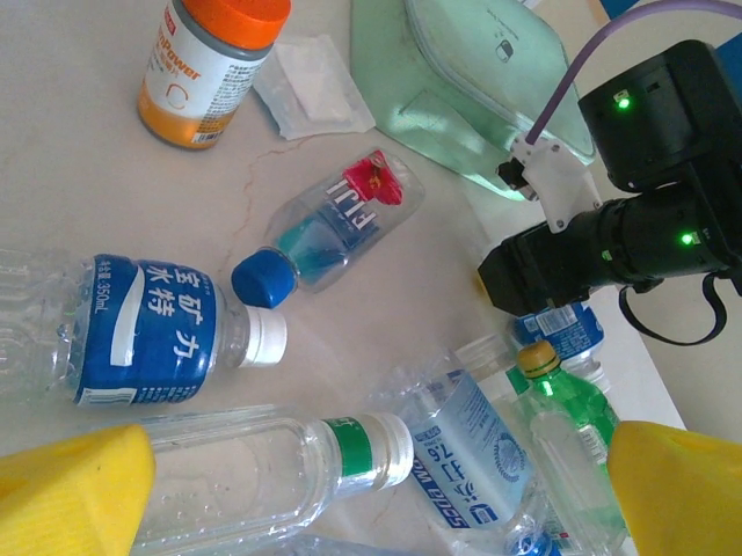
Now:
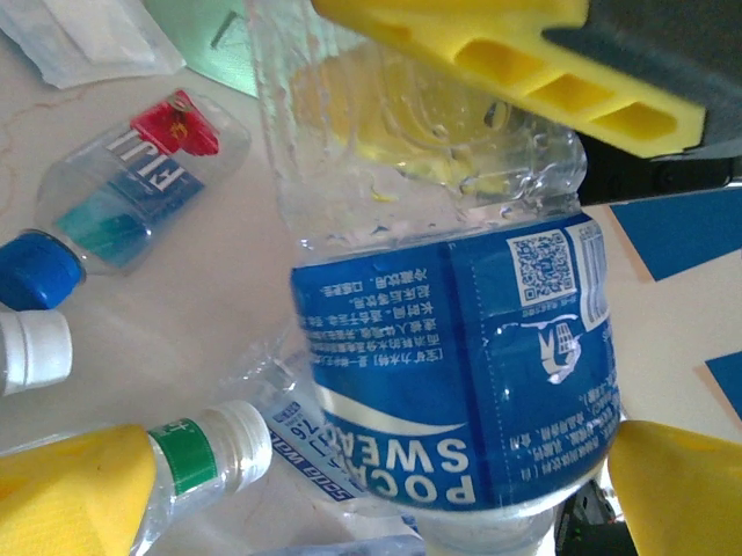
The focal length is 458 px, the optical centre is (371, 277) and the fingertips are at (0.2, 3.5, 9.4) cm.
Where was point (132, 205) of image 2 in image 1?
[339, 238]
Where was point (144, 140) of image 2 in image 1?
[350, 188]
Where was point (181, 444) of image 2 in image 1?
[348, 436]
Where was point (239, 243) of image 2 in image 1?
[398, 281]
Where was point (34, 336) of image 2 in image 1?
[265, 327]
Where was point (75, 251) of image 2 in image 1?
[294, 268]
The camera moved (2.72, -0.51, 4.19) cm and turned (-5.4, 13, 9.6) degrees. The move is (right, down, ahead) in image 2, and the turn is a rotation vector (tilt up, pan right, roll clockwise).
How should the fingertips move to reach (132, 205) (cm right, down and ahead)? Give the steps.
Match in image 1: (339, 238)
Lens distortion: small
Without the rotation = (339, 238) rotated by (5.4, -13, -9.6) degrees = (220, 207)
Parallax in x = 220 − 132 = 88 px
Pixels from centre = 220 − 371 = -151 px
Depth = (focal length × move right − pixels from centre × move ahead) ÷ parallax = (458 × 2.72 − (-151) × 4.19) ÷ 88 = (1245.76 − (-632.69)) ÷ 88 = 1878.45 ÷ 88 = 21.3 cm
Right of the camera = (x − centre x) × depth ÷ focal length = (132 − 371) × 21.3 ÷ 458 = -11.1 cm
Down from the camera = (y − centre y) × depth ÷ focal length = (205 − 277) × 21.3 ÷ 458 = -3.3 cm
From the fingertips = (right, down, depth) − fingertips = (-11.1, -3.3, 21.3) − (0.2, 3.5, 9.4) = (-11.3, -6.8, 11.9) cm
Between the fingers? no
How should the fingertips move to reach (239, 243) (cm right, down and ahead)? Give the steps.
Match in image 1: (398, 281)
Lens distortion: small
Without the rotation = (398, 281) rotated by (5.4, -13, -9.6) degrees = (290, 242)
Parallax in x = 290 − 239 = 51 px
Pixels from centre = 290 − 371 = -81 px
Depth = (focal length × move right − pixels from centre × move ahead) ÷ parallax = (458 × 2.72 − (-81) × 4.19) ÷ 51 = (1245.76 − (-339.39)) ÷ 51 = 1585.15 ÷ 51 = 31.1 cm
Right of the camera = (x − centre x) × depth ÷ focal length = (239 − 371) × 31.1 ÷ 458 = -9.0 cm
Down from the camera = (y − centre y) × depth ÷ focal length = (243 − 277) × 31.1 ÷ 458 = -2.3 cm
From the fingertips = (right, down, depth) − fingertips = (-9.0, -2.3, 31.1) − (0.2, 3.5, 9.4) = (-9.2, -5.8, 21.7) cm
Between the fingers? no
